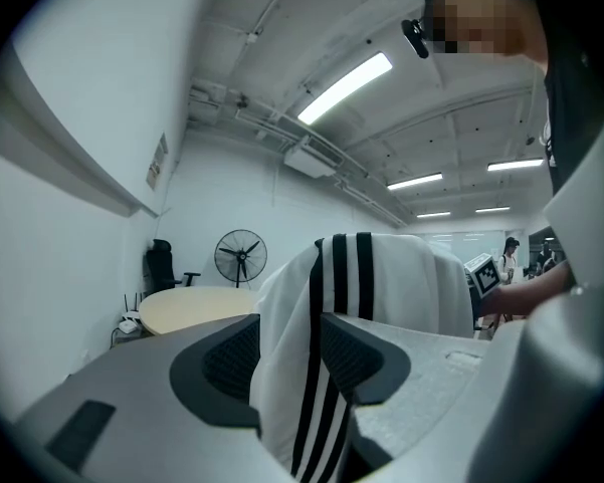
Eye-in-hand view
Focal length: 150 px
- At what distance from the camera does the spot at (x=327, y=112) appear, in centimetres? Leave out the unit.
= 209.5
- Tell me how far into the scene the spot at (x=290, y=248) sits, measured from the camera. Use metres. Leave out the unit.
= 3.023
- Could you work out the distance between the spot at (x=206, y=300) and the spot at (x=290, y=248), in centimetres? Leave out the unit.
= 210.1
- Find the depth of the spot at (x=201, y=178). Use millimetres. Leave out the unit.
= 1983
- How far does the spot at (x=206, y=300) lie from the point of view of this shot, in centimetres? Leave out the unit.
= 101.1
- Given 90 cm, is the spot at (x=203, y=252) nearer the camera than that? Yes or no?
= No
